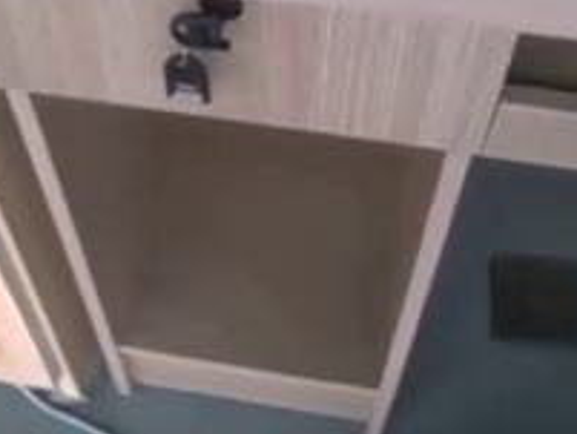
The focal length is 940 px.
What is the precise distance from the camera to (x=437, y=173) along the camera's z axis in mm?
589

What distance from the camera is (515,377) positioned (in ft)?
3.474

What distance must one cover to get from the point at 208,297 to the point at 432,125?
488mm

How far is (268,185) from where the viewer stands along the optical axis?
1004 millimetres

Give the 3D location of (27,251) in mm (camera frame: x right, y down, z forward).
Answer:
(-209, 27, 745)

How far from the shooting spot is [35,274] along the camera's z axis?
77.8 centimetres

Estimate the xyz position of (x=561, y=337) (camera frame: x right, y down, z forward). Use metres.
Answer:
(0.291, 0.130, 1.050)

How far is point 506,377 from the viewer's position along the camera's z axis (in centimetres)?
105.8

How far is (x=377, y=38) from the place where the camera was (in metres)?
0.455

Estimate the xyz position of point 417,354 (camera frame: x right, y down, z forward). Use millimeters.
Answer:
(140, 152, 1069)

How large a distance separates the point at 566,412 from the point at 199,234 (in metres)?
0.437

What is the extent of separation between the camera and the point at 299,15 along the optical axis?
448 millimetres

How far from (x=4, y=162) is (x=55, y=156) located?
55 mm

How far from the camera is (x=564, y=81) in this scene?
1.608 feet

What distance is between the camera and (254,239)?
976 millimetres
